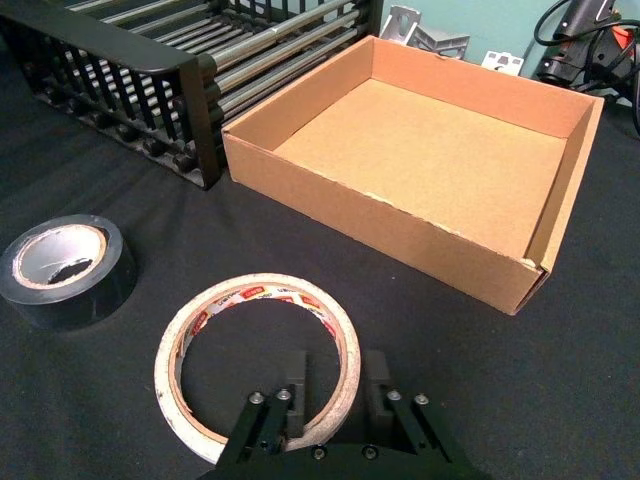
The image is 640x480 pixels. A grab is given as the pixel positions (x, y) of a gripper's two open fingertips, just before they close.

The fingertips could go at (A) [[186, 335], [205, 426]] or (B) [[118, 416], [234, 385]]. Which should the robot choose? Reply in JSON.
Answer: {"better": "B", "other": "too_narrow"}

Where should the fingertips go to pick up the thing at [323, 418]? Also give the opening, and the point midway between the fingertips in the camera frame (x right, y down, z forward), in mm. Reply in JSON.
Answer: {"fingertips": [[309, 342], [371, 325]], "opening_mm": 33, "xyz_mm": [9, 44, 196]}

